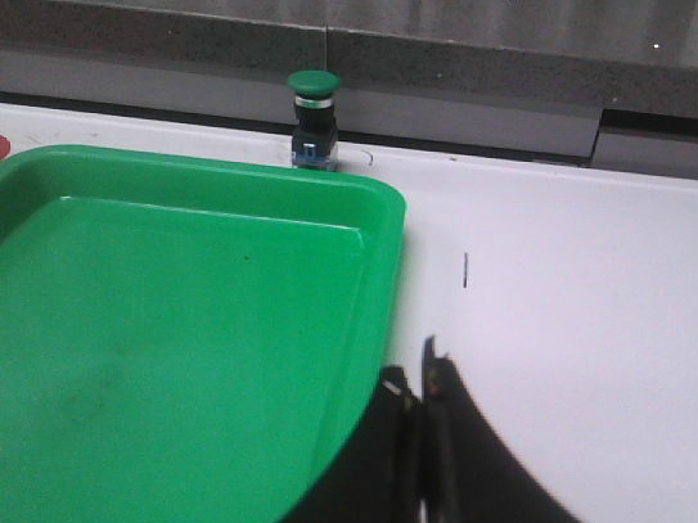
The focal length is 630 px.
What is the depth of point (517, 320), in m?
0.364
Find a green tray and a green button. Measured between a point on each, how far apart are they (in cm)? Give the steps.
Green tray: pixel (196, 306), depth ≈ 34.9 cm
Green button: pixel (310, 84), depth ≈ 44.8 cm
Offset across the image ≈ 15.4 cm
Depth offset = 44.8 - 34.9 = 9.9 cm
Straight-line distance = sqrt(offset across the image^2 + depth offset^2) = sqrt(15.4^2 + 9.9^2) = 18.3 cm
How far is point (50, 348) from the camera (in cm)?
31.5
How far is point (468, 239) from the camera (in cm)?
43.1
